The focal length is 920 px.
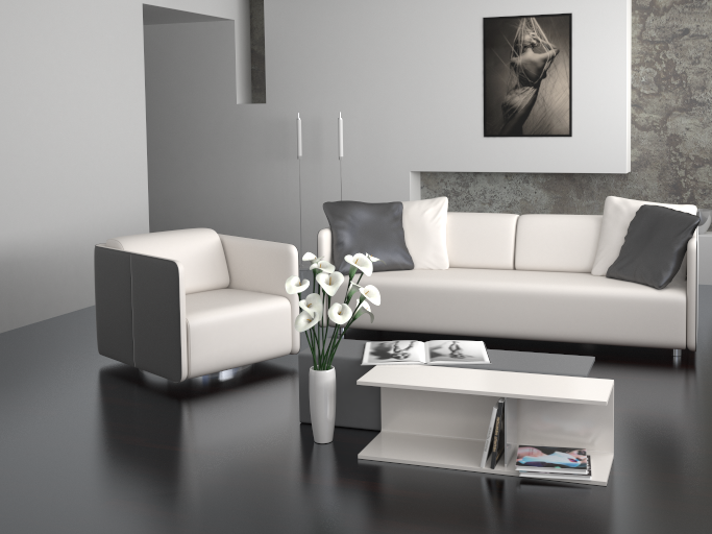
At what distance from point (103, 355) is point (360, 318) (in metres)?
1.49

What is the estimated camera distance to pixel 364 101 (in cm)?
804

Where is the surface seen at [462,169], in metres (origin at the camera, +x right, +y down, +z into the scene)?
(0.91, -0.83, 7.78)

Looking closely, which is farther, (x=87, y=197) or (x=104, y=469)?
(x=87, y=197)

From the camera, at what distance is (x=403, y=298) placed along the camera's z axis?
5520mm

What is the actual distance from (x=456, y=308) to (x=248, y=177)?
373cm

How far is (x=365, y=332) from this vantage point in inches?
230

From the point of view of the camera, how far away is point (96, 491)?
3504 millimetres

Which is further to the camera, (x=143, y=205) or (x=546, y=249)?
(x=143, y=205)

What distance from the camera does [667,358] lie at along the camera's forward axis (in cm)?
507

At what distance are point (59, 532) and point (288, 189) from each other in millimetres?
5532

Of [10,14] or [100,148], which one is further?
[100,148]

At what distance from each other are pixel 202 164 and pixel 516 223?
12.7 feet

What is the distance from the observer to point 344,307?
363 centimetres

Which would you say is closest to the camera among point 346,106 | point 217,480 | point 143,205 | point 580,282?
point 217,480

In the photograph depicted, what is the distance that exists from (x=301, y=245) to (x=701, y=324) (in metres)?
3.68

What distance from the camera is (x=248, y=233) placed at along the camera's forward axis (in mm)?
8702

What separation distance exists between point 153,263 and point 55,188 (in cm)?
208

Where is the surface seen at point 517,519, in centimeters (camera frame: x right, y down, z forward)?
(54, 84, 315)

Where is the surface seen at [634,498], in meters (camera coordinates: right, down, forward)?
(0.99, 0.81, 3.29)

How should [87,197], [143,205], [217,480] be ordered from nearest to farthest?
1. [217,480]
2. [87,197]
3. [143,205]

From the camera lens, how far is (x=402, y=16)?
25.5ft

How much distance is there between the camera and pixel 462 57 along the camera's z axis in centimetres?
762
